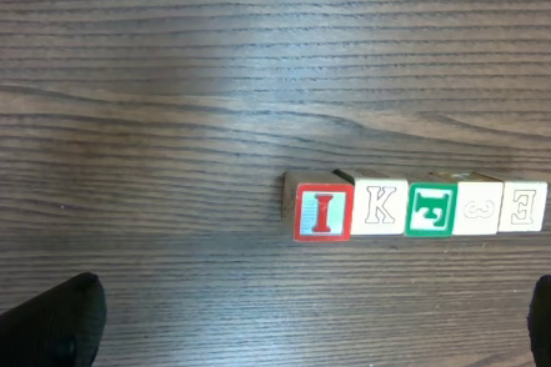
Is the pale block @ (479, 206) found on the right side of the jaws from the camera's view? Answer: Yes
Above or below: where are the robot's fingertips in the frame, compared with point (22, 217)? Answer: Below
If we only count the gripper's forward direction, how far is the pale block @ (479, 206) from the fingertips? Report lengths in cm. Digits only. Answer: 11.9
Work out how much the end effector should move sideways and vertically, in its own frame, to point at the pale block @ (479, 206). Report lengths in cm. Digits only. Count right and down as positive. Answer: [9.4, 5.3]
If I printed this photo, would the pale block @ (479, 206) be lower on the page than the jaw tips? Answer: No
